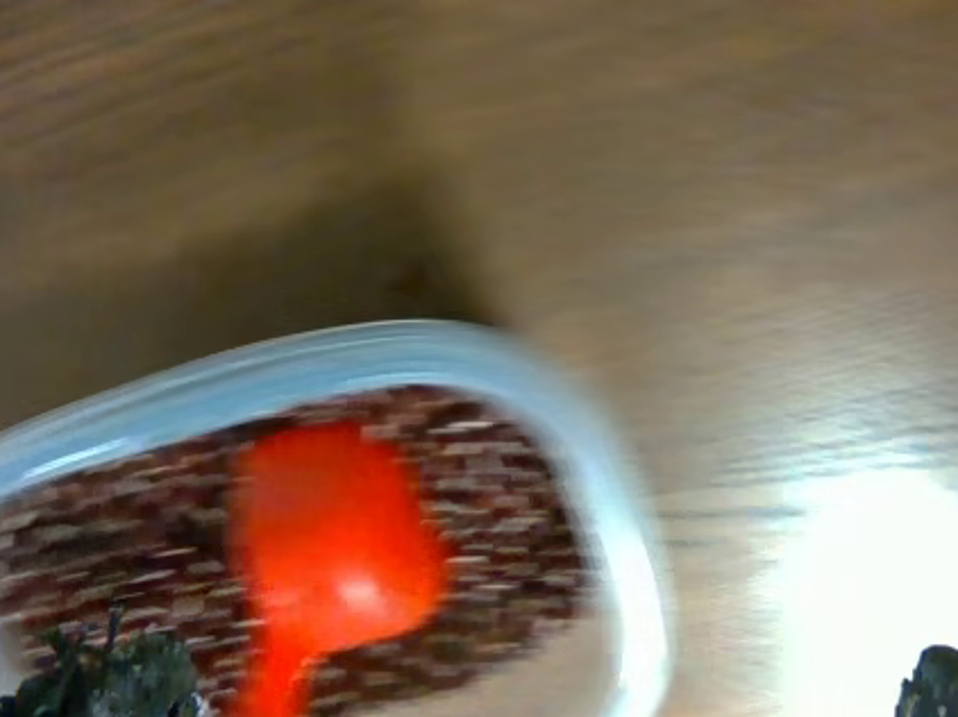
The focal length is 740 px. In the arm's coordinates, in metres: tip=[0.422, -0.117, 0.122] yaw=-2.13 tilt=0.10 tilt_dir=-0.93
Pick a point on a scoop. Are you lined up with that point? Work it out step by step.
Scoop: at (334, 543)
Where the gripper would land: (547, 437)
Gap right in the picture ≈ -0.048 m
Gap up in the picture ≈ -0.019 m
Picture right, in the arm's axes = (cos(yaw), sin(yaw)) = (cos(-2.13), sin(-2.13)) = (-0.531, -0.848)
Picture up, in the arm's axes = (-sin(yaw), cos(yaw)) = (0.848, -0.531)
Move = gap right × picture right + gap up × picture up = -0.048 × (-0.531, -0.848) + (-0.019) × (0.848, -0.531) = (0.009, 0.051) m
New position = tip + move = (0.422, -0.117) + (0.009, 0.051) = (0.431, -0.066) m
Length of the move = √(0.009² + 0.051²) = 0.052 m
Lined up (within 0.02 m)? 0.052 ≥ 0.02, so no
